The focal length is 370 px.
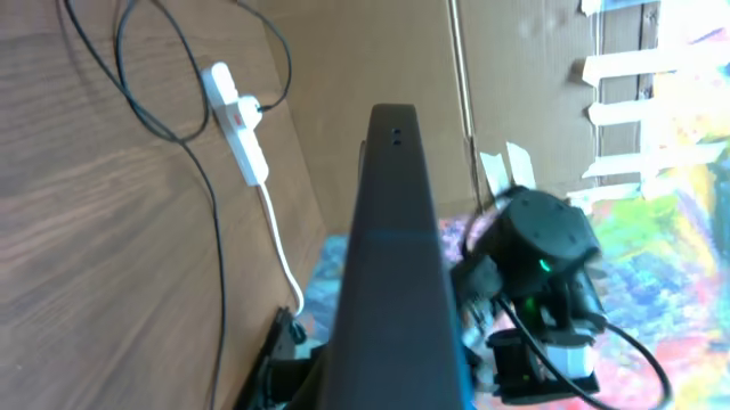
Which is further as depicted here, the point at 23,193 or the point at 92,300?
the point at 92,300

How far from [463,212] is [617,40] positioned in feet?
1.750

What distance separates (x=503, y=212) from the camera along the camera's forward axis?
26.0 centimetres

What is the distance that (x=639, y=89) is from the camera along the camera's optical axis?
875 mm

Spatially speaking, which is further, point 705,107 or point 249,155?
point 705,107

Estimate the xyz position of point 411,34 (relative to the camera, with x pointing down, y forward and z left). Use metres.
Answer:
(-0.402, 0.867, -0.106)

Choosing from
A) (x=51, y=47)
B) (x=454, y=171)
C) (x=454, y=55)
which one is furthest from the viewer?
(x=454, y=171)

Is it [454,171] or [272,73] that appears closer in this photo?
[272,73]

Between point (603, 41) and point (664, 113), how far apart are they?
0.240 meters

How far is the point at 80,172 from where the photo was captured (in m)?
0.347

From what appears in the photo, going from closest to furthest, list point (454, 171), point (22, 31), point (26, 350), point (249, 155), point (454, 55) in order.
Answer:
point (26, 350) → point (22, 31) → point (249, 155) → point (454, 55) → point (454, 171)

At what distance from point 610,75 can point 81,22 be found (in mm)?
1004

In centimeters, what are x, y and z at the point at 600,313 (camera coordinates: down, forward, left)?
(9.1, 30.9, -19.7)

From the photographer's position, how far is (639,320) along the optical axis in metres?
1.120

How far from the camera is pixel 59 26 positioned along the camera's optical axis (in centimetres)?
35.2

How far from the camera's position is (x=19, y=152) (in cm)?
29.8

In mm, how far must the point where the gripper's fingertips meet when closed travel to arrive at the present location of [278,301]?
649

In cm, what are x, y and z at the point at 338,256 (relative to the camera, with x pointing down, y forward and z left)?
(15.0, 109.1, 8.1)

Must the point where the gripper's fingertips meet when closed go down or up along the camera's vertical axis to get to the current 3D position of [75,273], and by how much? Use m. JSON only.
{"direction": "down", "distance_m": 0.027}

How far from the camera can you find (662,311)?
43.44 inches

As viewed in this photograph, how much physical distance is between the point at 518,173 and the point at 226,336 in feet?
2.592

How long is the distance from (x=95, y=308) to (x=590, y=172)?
1.048m

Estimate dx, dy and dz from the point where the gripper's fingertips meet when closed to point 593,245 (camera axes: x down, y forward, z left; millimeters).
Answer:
(-6, 164, -161)

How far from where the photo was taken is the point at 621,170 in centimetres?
94.5

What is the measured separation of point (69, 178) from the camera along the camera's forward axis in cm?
33.5

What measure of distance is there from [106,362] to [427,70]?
82.5cm

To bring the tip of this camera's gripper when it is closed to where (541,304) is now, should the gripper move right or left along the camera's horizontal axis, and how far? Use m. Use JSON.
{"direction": "right", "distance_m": 0.148}
